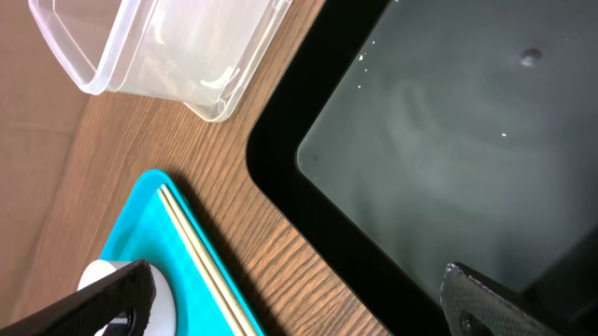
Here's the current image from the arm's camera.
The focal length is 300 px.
To spot the teal tray @ [144, 238] near the beginning of an edge-to-edge sweep of the photo, should the sweep begin at the left or right edge?
Options: right | left
left
Someone who gets it wrong says the wooden chopstick @ [200, 248] is on which side of the gripper in the camera view, right or left?
Options: left | right
right
If the teal tray @ [144, 238] were shoved to the right across the picture, would it head toward the edge or the middle?
Options: the edge | the middle
the middle
